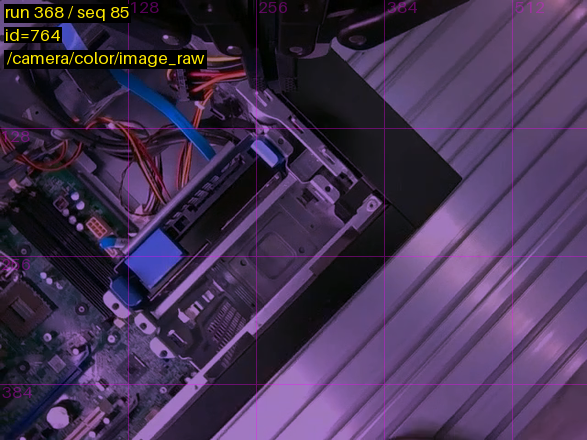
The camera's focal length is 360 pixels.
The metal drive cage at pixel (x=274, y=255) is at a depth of 34.7 cm.
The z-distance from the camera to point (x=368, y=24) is 9.6 cm.
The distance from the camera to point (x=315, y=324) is 17.8 cm.
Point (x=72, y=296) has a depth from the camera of 32.8 cm.
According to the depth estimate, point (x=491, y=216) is 35.9 cm from the camera.
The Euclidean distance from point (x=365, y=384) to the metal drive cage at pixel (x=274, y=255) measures 15.5 cm.
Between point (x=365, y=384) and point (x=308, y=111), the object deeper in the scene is point (x=365, y=384).
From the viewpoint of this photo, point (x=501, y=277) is 35.8 cm away.
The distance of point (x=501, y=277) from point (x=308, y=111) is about 29.0 cm.
